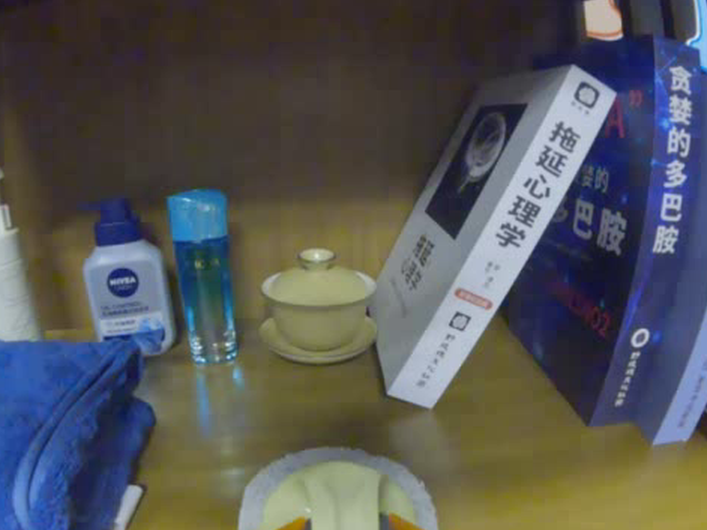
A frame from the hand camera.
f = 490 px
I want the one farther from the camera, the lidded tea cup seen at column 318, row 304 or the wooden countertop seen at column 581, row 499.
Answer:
The lidded tea cup.
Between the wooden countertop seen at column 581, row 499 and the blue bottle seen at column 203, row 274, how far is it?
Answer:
28.0 cm.
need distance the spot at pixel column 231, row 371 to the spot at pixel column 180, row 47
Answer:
29.8 cm.
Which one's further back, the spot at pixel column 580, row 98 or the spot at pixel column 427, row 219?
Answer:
The spot at pixel column 427, row 219.
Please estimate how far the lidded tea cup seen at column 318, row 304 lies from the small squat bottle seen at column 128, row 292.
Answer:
14.4 cm.
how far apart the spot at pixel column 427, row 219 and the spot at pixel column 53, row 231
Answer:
31.5 cm.
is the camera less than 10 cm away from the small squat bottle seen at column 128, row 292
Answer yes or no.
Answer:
No.
